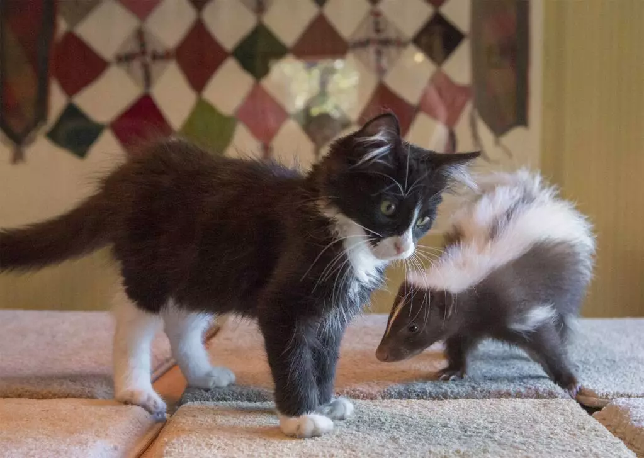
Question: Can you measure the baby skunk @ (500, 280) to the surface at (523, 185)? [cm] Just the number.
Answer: 13.7

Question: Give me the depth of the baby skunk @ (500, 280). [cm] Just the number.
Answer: 66.1

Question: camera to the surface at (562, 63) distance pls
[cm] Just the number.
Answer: 91.0

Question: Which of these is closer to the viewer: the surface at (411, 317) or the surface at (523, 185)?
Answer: surface at (411, 317)

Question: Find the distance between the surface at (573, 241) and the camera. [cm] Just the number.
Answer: 72.4

